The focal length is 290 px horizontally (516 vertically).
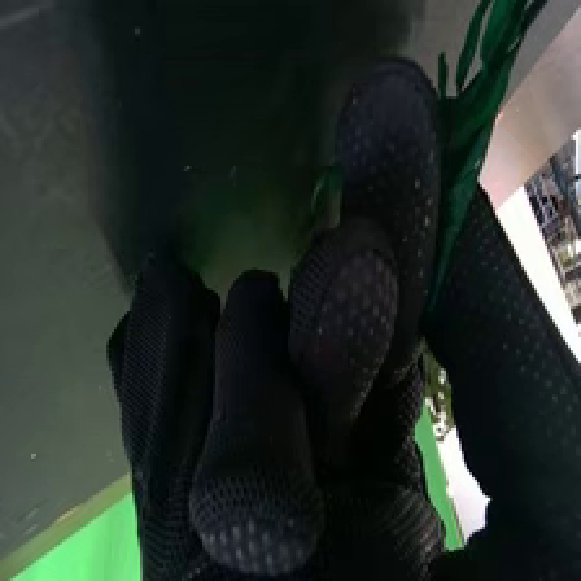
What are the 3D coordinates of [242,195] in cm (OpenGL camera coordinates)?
(-1.7, 1.8, -10.0)

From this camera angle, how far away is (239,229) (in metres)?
0.111

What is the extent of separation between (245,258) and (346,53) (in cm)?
6.1

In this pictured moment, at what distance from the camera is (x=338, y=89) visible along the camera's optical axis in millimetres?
90

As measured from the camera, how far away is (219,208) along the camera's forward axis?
9.9cm

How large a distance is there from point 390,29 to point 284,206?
1.92 inches

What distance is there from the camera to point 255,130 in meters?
0.086

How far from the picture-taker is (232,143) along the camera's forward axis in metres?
0.085

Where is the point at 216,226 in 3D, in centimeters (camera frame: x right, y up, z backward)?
(-2.7, 1.2, -10.4)

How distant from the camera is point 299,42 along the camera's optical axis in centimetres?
7.5

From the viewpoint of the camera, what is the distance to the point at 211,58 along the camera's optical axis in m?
0.068

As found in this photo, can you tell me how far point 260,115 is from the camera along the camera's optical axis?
0.084m

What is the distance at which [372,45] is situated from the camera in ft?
0.279

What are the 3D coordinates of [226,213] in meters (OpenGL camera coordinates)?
(-0.023, 0.015, -0.102)

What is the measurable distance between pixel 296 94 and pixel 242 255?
0.048 metres

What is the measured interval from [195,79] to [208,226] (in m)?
0.037
